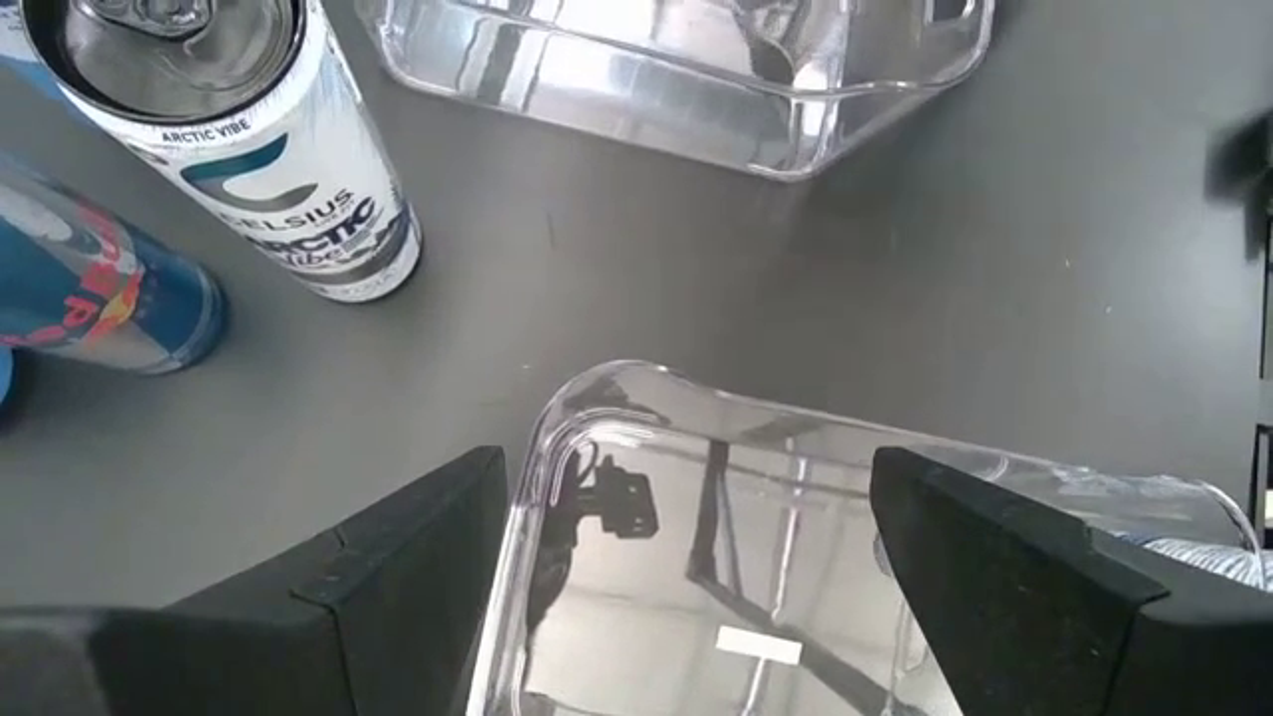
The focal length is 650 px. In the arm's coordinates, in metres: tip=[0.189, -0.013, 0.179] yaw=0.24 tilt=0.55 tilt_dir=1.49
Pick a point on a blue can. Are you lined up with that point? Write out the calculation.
Blue can: at (100, 299)
Going straight down, the gripper lands at: (587, 479)
Offset right in the image ~ -0.162 m
Offset up in the image ~ 0.056 m
Image right, in the arm's axes = (cos(yaw), sin(yaw)) = (cos(0.24), sin(0.24)) = (0.971, 0.238)
Image up, in the arm's axes = (-sin(yaw), cos(yaw)) = (-0.238, 0.971)
Move = offset right * image right + offset up * image up = -0.162 * (0.971, 0.238) + 0.056 * (-0.238, 0.971) = (-0.171, 0.016) m
Goal = tip + move = (0.189, -0.013) + (-0.171, 0.016) = (0.018, 0.003) m
Length of the move = sqrt((-0.171)**2 + 0.016**2) = 0.172 m
Lined up (within 0.02 m)? 0.172 >= 0.02, so no
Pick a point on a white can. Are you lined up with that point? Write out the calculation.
White can: at (261, 138)
Going straight down, the gripper lands at: (587, 479)
Offset right in the image ~ -0.091 m
Offset up in the image ~ 0.078 m
Image right, in the arm's axes = (cos(yaw), sin(yaw)) = (cos(0.24), sin(0.24)) = (0.971, 0.238)
Image up, in the arm's axes = (-sin(yaw), cos(yaw)) = (-0.238, 0.971)
Move = offset right * image right + offset up * image up = -0.091 * (0.971, 0.238) + 0.078 * (-0.238, 0.971) = (-0.107, 0.054) m
Goal = tip + move = (0.189, -0.013) + (-0.107, 0.054) = (0.082, 0.041) m
Length of the move = sqrt((-0.107)**2 + 0.054**2) = 0.120 m
Lined up (within 0.02 m)? 0.120 >= 0.02, so no
